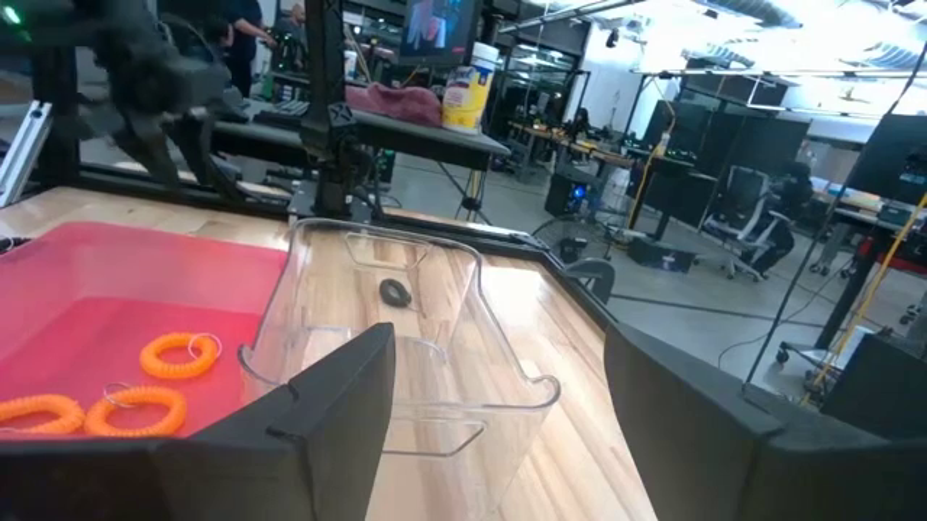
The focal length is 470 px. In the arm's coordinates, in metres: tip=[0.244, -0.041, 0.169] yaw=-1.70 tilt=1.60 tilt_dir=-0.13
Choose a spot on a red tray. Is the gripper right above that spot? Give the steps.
Red tray: pixel (118, 303)
Where the gripper would land: below the image
Error right in the image ~ -0.273 m
Error up in the image ~ 0.279 m
Image right, in the arm's axes = (cos(yaw), sin(yaw)) = (cos(-1.70), sin(-1.70)) = (-0.129, -0.992)
Image up, in the arm's axes = (-sin(yaw), cos(yaw)) = (0.992, -0.129)
Move = error right * image right + error up * image up = -0.273 * (-0.129, -0.992) + 0.279 * (0.992, -0.129) = (0.312, 0.235) m
Goal = tip + move = (0.244, -0.041) + (0.312, 0.235) = (0.556, 0.194) m
Length of the move = sqrt(0.312**2 + 0.235**2) = 0.391 m
Lined up (within 0.02 m)? 0.391 >= 0.02, so no
